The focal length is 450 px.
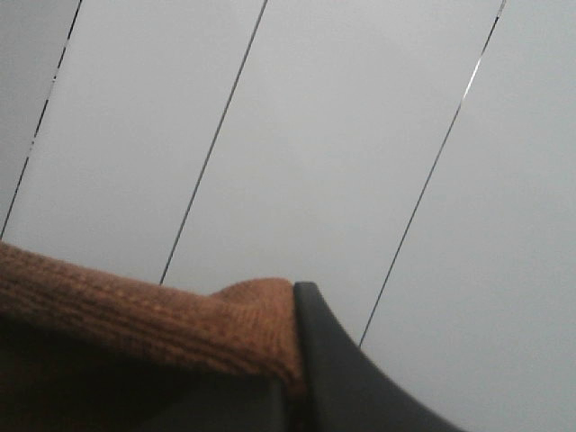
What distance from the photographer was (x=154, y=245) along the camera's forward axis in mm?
1065

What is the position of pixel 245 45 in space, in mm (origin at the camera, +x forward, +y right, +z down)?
(992, -94, -340)

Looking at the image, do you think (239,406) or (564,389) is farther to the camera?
(564,389)

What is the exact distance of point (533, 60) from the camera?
2.966ft

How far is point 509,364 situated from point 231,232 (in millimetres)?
647

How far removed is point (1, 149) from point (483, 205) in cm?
111.4

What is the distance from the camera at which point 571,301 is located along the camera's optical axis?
90.9cm

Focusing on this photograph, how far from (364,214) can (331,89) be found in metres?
0.279

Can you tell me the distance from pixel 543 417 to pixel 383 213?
1.722 ft

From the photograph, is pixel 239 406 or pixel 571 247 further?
pixel 571 247

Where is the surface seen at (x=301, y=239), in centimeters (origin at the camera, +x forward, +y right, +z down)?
(99.4, 3.1, 8.7)

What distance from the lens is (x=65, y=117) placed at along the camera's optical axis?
106.5cm

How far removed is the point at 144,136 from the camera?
1.043 metres

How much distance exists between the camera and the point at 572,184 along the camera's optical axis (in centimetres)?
90.1

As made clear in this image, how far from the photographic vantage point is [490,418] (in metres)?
0.948

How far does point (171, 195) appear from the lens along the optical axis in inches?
41.24

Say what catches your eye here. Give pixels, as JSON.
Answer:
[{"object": "towel", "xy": [135, 315]}]
